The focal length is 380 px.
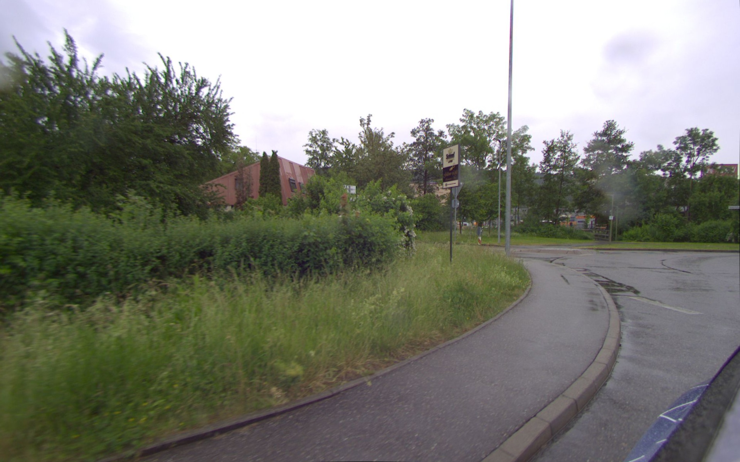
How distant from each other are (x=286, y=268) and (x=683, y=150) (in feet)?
220

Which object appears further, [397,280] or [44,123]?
[44,123]

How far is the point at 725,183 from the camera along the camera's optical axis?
44.6m

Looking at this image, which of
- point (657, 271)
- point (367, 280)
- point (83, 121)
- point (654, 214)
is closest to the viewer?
point (367, 280)

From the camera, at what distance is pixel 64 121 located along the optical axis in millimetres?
13041

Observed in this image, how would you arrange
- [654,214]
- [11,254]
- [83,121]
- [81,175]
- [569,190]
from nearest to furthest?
[11,254]
[83,121]
[81,175]
[654,214]
[569,190]

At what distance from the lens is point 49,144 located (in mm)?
12588

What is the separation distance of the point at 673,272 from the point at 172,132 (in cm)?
1897

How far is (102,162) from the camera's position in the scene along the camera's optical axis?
14.2 meters

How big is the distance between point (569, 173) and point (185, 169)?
44915mm

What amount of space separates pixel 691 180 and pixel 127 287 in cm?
6559

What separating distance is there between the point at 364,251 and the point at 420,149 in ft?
183

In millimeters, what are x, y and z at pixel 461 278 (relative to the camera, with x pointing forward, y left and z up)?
(6342, -1600, -834)

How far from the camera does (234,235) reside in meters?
5.39

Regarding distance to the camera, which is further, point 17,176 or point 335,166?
point 335,166

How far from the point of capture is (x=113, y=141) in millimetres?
13800

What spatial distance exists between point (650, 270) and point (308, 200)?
35.6ft

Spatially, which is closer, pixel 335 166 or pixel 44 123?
pixel 44 123

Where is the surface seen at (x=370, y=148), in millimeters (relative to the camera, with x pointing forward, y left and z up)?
(15854, -234, 3120)

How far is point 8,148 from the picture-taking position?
1145cm

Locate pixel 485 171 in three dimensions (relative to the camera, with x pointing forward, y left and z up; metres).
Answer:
(44.89, -14.12, 6.24)

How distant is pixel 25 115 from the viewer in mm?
10753

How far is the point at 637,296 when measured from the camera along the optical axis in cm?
744
